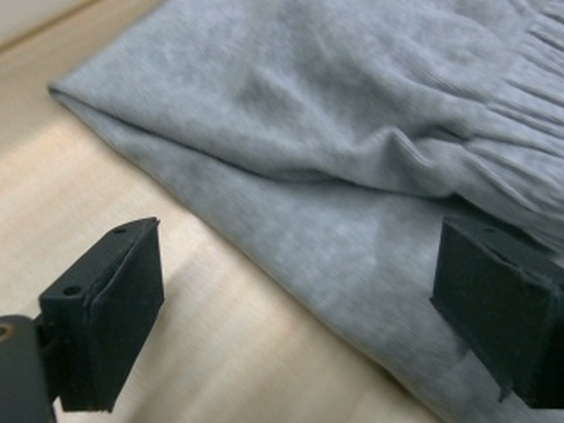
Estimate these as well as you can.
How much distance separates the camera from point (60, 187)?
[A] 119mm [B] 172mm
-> [A] 119mm
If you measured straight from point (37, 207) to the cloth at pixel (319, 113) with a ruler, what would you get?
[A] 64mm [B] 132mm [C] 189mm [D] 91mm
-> [D] 91mm
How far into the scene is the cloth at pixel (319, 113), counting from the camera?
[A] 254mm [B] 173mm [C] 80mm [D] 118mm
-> [D] 118mm
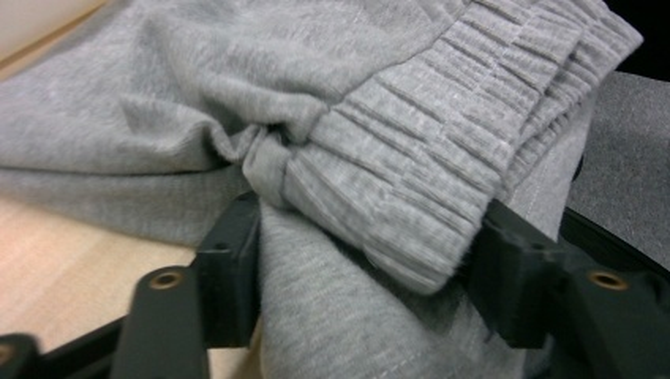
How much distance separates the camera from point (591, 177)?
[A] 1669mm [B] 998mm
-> [B] 998mm
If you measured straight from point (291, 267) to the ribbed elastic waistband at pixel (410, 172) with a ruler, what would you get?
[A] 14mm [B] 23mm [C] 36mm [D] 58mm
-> [C] 36mm
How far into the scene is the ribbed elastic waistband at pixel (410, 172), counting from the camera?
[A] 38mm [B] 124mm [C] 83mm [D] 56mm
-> [C] 83mm
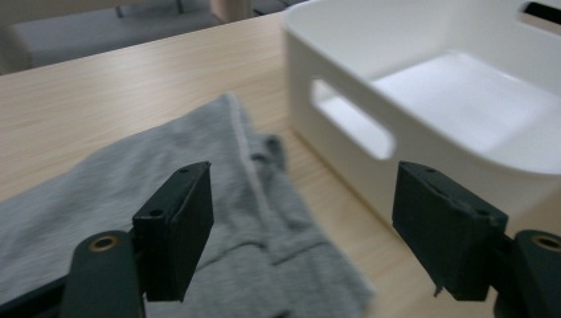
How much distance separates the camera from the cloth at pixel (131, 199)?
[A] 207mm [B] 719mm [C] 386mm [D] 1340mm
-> [A] 207mm
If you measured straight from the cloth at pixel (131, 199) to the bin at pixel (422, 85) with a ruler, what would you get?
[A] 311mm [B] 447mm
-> [A] 311mm
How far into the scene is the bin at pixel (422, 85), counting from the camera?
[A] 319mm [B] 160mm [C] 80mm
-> [A] 319mm
